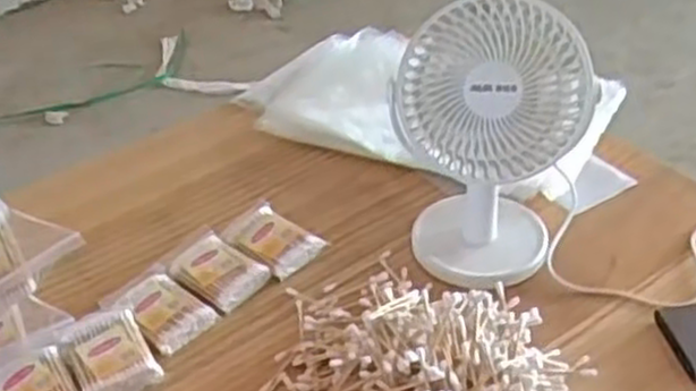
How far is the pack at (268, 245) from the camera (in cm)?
78.6
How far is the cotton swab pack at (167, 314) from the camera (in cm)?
73.2
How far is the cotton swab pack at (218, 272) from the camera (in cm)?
76.4
